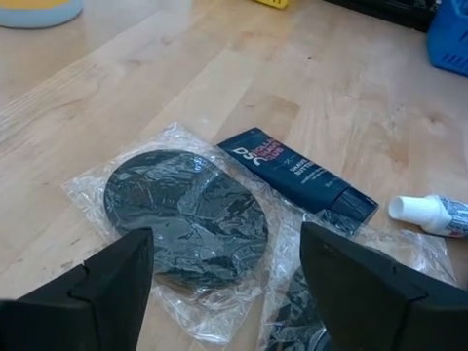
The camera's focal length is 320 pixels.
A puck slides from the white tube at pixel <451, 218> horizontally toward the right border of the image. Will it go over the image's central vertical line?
no
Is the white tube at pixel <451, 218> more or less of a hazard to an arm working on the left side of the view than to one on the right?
less
